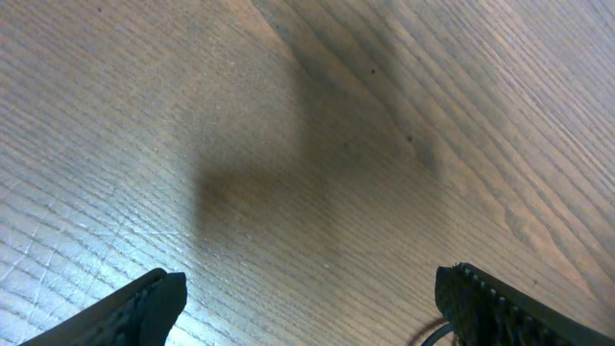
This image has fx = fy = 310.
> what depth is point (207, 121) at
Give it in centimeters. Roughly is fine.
16 centimeters
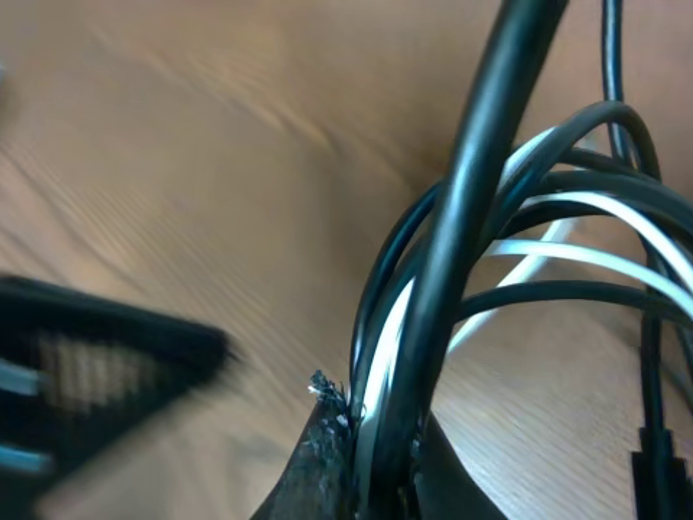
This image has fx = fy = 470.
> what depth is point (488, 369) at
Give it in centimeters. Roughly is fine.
26 centimeters
